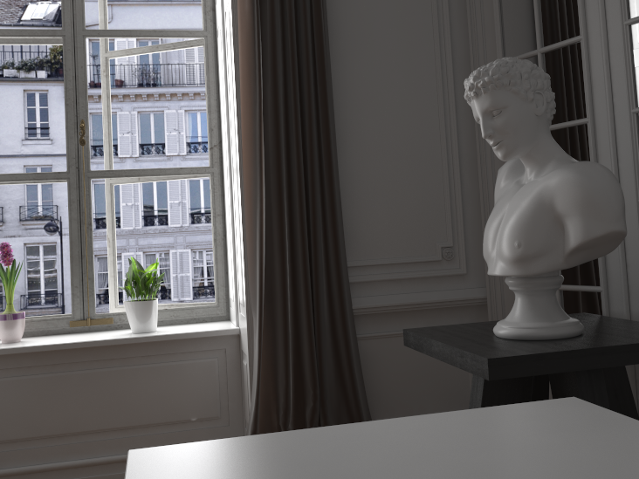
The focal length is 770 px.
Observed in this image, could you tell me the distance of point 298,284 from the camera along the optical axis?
3.38 m

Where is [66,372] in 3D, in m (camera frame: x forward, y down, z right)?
(3.64, 0.61, -1.16)

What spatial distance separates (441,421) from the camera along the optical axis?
4.90 feet

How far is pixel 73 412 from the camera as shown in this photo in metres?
3.64

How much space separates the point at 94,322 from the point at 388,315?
149 cm

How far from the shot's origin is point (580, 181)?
7.46ft

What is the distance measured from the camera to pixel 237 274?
12.2 ft

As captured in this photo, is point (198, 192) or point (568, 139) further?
point (198, 192)

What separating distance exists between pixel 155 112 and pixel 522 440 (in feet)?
19.6

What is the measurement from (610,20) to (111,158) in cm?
281

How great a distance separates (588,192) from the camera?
225 cm

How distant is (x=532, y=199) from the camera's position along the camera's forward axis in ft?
7.84

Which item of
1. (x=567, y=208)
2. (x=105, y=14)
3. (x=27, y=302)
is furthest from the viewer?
(x=27, y=302)

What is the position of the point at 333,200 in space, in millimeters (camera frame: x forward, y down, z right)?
(3390, -174, 60)

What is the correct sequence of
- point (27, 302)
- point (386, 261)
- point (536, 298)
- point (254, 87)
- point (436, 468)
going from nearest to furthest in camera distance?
point (436, 468), point (536, 298), point (254, 87), point (386, 261), point (27, 302)

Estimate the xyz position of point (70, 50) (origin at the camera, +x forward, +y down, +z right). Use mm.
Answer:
(3928, -970, -1276)

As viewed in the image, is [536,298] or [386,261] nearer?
[536,298]

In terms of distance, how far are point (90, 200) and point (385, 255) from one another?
1.54 m

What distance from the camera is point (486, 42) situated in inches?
138

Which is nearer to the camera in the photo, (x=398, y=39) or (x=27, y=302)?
(x=398, y=39)

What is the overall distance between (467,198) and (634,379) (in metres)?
1.16

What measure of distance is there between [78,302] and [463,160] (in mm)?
2034

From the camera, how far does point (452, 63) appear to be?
12.0 ft
